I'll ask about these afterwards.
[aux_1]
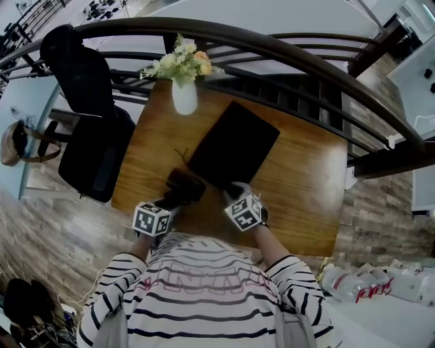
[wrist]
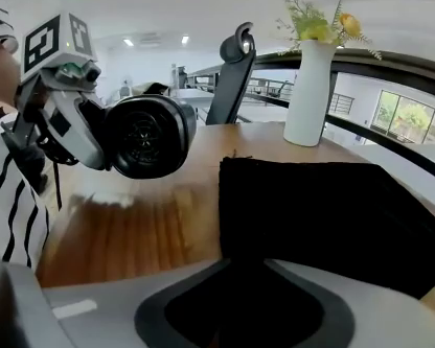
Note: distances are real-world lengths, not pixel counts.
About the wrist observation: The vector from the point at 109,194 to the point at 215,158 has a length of 8 inches.
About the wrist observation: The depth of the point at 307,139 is 13 inches.
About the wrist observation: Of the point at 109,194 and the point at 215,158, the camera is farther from the point at 215,158.
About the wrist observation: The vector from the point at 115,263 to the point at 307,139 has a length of 16 inches.
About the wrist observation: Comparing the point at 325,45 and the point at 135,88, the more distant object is the point at 135,88.
